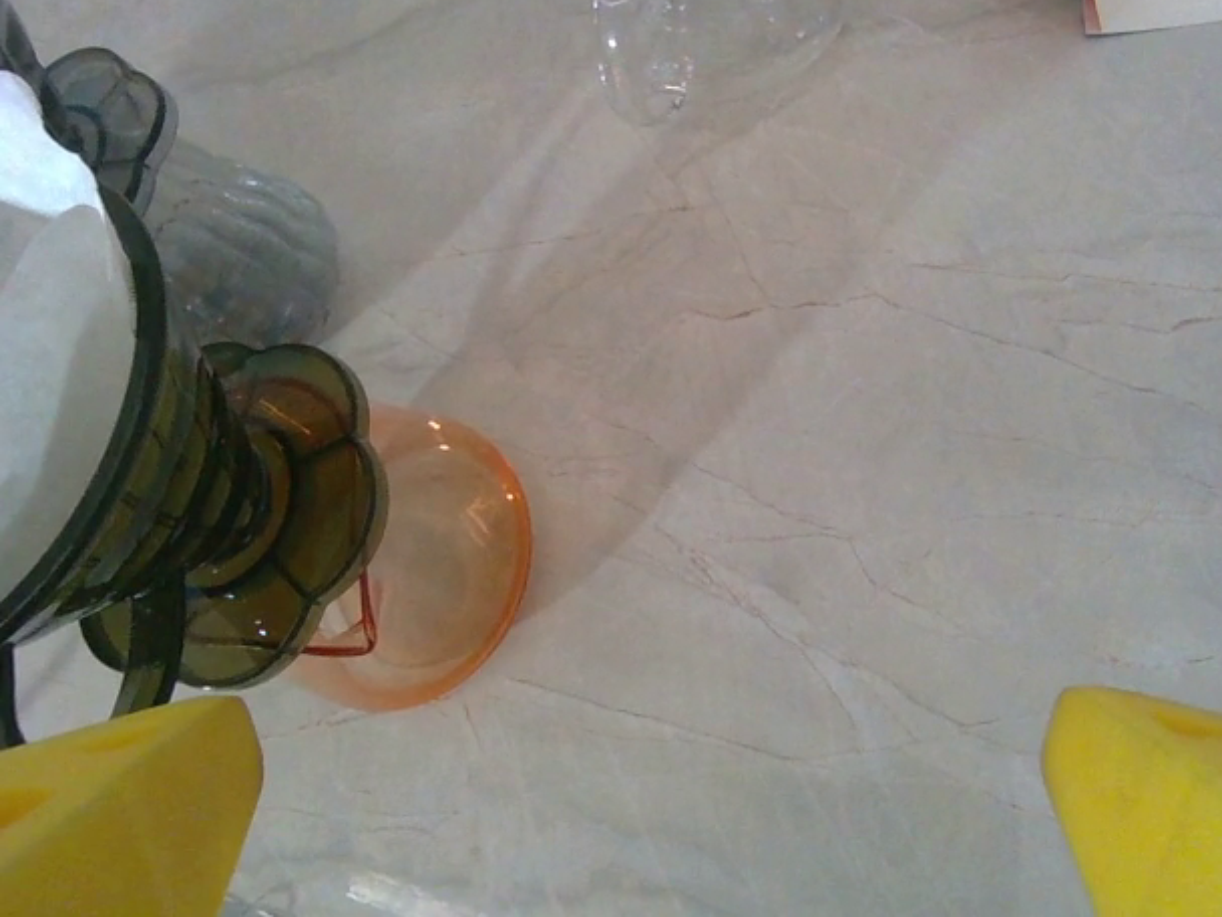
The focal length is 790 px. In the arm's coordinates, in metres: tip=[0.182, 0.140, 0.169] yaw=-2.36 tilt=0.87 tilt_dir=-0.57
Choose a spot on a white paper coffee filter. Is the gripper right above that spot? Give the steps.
White paper coffee filter: at (51, 354)
Where the gripper would land: (785, 745)
Gap right in the picture ≈ -0.094 m
Gap up in the picture ≈ 0.058 m
Picture right, in the arm's axes = (cos(yaw), sin(yaw)) = (cos(-2.36), sin(-2.36)) = (-0.710, -0.704)
Picture up, in the arm's axes = (-sin(yaw), cos(yaw)) = (0.704, -0.710)
Move = gap right × picture right + gap up × picture up = -0.094 × (-0.710, -0.704) + 0.058 × (0.704, -0.710) = (0.108, 0.025) m
New position = tip + move = (0.182, 0.140) + (0.108, 0.025) = (0.290, 0.165) m
Length of the move = √(0.108² + 0.025²) = 0.111 m
Lined up (within 0.02 m)? 0.111 ≥ 0.02, so no
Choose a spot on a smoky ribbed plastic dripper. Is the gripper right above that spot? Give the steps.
Smoky ribbed plastic dripper: at (282, 485)
Where the gripper would land: (785, 745)
Gap right in the picture ≈ -0.115 m
Gap up in the picture ≈ 0.063 m
Picture right, in the arm's axes = (cos(yaw), sin(yaw)) = (cos(-2.36), sin(-2.36)) = (-0.710, -0.704)
Picture up, in the arm's axes = (-sin(yaw), cos(yaw)) = (0.704, -0.710)
Move = gap right × picture right + gap up × picture up = -0.115 × (-0.710, -0.704) + 0.063 × (0.704, -0.710) = (0.126, 0.036) m
New position = tip + move = (0.182, 0.140) + (0.126, 0.036) = (0.308, 0.176) m
Length of the move = √(0.126² + 0.036²) = 0.131 m
Lined up (within 0.02 m)? 0.131 ≥ 0.02, so no
